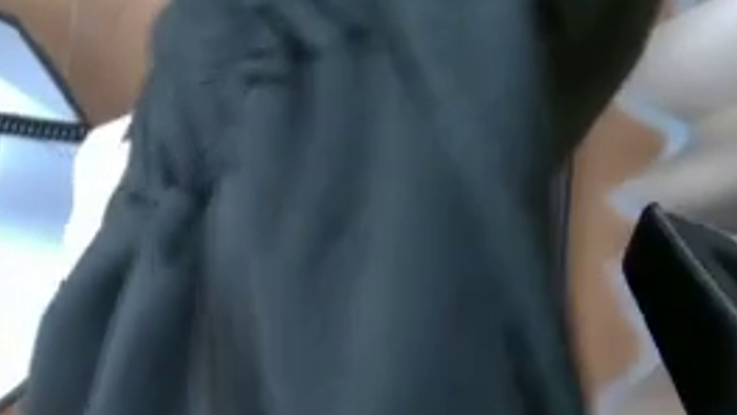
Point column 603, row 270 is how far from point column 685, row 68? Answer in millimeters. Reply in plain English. Roughly 280mm in a straight line.
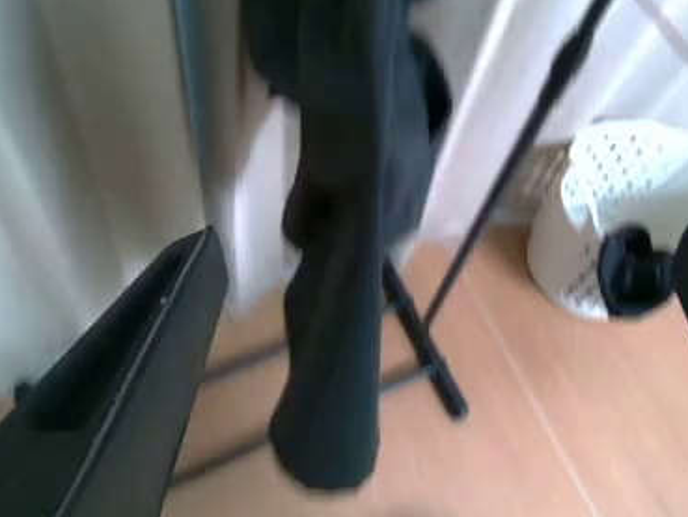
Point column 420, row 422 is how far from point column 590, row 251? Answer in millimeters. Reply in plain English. Roughly 501mm in a straight line.
